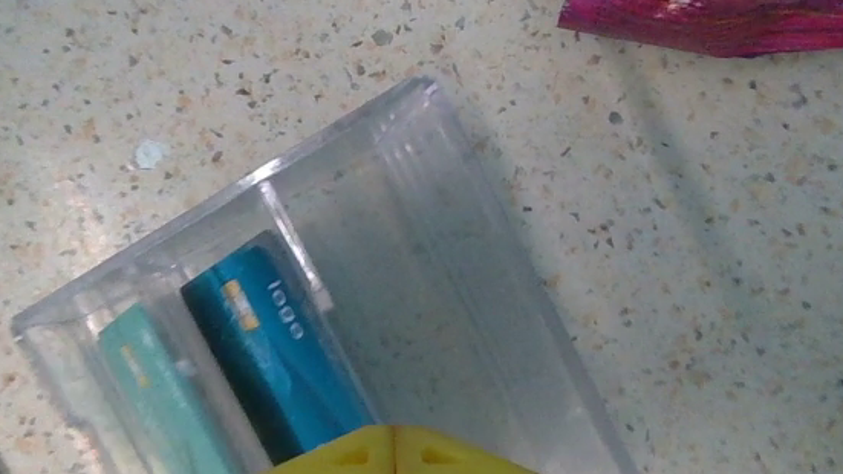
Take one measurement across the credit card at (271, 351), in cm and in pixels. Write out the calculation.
True size ≈ 2.1 cm
Opposite edges: (227, 374), (320, 326)
Size in the image = √((320 - 227)² + (374 - 326)²) = 105 px
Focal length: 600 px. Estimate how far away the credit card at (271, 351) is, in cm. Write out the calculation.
Depth = focal length × true size / size in the image = 600 × 2.1 / 105 = 12.0 cm
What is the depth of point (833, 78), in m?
0.144
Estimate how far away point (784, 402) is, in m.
0.152
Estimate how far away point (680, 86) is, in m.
0.148
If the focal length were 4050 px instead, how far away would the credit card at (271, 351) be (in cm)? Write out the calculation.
Depth = focal length × true size / size in the image = 4050 × 2.1 / 105 = 81.0 cm
